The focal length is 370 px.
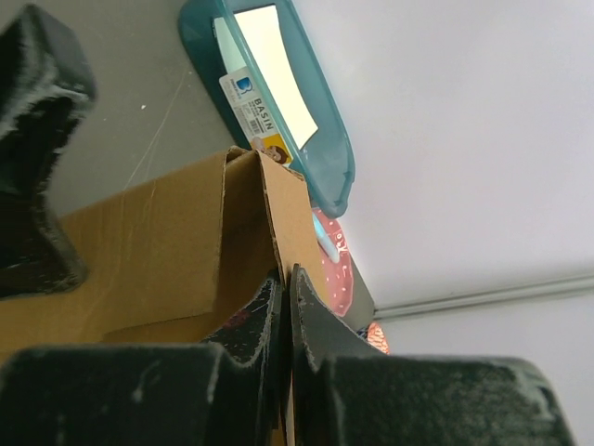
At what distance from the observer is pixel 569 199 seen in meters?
0.637

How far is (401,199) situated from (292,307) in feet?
2.139

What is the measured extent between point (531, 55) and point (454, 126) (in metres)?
0.143

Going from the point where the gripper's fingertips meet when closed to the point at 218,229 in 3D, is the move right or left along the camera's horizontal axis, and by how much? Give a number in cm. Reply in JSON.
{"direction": "left", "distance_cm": 2.3}

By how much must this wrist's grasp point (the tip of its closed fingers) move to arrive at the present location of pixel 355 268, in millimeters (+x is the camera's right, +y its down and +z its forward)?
(134, 72, 653)

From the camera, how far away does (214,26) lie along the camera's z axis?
0.397 meters

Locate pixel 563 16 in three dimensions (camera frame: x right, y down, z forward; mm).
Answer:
(371, -292, 501)

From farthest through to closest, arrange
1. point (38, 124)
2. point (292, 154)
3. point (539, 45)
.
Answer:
point (539, 45)
point (292, 154)
point (38, 124)

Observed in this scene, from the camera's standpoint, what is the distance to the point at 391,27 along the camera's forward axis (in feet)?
1.835

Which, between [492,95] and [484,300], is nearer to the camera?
[492,95]

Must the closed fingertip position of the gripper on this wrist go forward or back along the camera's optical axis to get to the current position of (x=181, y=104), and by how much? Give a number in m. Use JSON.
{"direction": "forward", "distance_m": 0.252}

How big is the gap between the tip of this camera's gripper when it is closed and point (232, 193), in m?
0.040

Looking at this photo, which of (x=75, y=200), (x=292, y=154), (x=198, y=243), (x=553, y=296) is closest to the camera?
(x=198, y=243)

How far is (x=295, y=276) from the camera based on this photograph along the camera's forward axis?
131mm

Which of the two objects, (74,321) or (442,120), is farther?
(442,120)

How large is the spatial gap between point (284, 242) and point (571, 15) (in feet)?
1.987

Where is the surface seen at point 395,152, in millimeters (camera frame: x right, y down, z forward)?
(182, -135, 667)

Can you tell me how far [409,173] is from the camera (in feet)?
2.238

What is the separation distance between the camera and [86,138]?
287 millimetres

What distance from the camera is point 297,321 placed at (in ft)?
0.298

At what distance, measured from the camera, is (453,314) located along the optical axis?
787 mm

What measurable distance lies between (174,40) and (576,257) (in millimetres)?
787

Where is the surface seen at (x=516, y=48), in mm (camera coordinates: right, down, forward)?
(327, -264, 535)

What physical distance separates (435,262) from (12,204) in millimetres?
782

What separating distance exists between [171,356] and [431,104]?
657 millimetres

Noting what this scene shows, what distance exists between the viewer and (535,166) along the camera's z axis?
2.039 feet
